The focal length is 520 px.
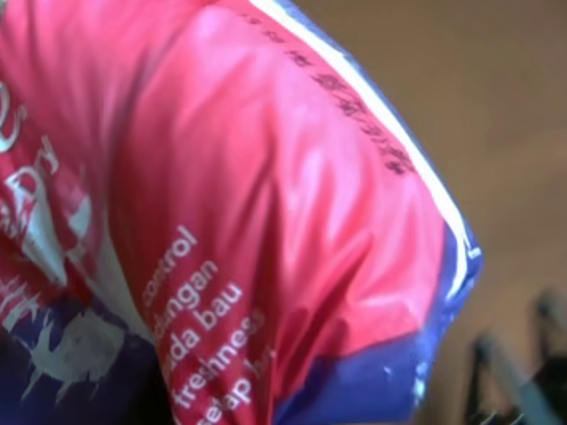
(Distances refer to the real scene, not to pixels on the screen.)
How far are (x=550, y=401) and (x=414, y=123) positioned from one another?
35.8 cm

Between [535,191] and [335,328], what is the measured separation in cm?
77.3

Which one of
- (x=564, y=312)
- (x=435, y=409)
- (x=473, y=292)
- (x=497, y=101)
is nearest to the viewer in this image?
(x=564, y=312)

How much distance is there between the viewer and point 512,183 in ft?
2.44

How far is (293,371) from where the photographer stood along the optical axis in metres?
0.07

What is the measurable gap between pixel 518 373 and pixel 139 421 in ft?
1.31

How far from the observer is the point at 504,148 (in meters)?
0.75

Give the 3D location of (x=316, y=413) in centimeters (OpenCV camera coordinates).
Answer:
(0.4, 2.6, 6.9)

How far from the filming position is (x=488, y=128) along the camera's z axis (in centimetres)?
73.9

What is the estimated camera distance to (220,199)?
7.0 cm

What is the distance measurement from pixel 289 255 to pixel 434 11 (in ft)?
2.44

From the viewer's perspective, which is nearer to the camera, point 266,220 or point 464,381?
point 266,220

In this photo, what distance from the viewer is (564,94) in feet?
2.71

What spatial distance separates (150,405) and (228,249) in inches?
0.95

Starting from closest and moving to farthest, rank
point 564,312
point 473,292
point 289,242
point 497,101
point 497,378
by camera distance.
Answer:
1. point 289,242
2. point 497,378
3. point 564,312
4. point 473,292
5. point 497,101

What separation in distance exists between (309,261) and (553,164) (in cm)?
81.5

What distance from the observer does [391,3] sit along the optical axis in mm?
690

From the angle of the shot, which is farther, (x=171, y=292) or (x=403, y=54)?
(x=403, y=54)

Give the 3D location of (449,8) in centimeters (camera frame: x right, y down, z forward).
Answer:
(22.6, -28.2, 74.1)

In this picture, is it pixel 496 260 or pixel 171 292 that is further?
pixel 496 260

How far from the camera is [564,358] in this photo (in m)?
0.48

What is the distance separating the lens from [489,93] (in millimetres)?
751

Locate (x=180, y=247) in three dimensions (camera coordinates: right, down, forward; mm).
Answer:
(-14, 5, 70)
